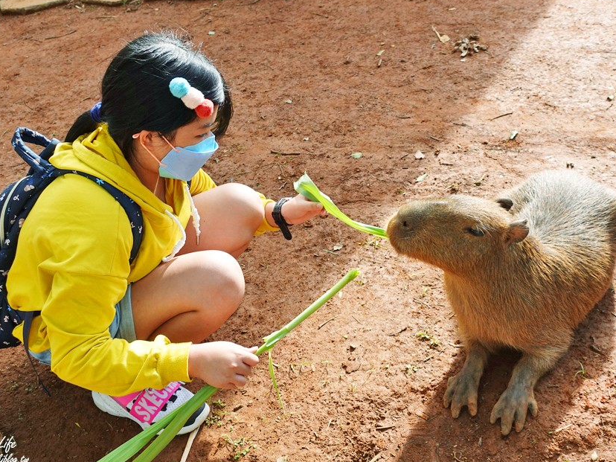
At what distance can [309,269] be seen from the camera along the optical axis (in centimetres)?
299

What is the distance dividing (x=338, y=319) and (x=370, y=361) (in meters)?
0.28

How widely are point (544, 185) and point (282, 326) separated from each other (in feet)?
4.36

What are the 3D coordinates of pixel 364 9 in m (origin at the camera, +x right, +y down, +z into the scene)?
(0.50, -1.95, 5.27)

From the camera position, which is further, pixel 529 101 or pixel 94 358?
pixel 529 101

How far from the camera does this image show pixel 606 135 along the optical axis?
3350mm

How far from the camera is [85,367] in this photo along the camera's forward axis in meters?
1.85

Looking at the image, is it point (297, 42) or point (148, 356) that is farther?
point (297, 42)

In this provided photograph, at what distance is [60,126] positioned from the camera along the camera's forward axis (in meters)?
4.43

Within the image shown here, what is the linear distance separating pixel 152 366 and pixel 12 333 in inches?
25.0

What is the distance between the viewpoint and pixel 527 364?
7.26 feet

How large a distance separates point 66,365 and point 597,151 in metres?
2.84

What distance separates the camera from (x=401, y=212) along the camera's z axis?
2.20 meters

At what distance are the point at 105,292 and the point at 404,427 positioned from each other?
1164mm

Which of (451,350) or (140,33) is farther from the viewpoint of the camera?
(140,33)

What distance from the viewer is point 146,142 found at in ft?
6.66

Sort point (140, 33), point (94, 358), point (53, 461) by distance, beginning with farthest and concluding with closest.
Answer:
point (140, 33) > point (53, 461) > point (94, 358)

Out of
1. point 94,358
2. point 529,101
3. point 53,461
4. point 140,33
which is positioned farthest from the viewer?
point 140,33

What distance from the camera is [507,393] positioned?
2124 millimetres

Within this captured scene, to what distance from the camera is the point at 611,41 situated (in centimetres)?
412

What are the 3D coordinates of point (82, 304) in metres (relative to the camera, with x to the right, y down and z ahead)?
(-0.69, 0.23, 1.88)

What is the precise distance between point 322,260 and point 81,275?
140 centimetres

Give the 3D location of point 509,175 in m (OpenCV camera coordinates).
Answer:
(1.09, -0.30, 3.22)
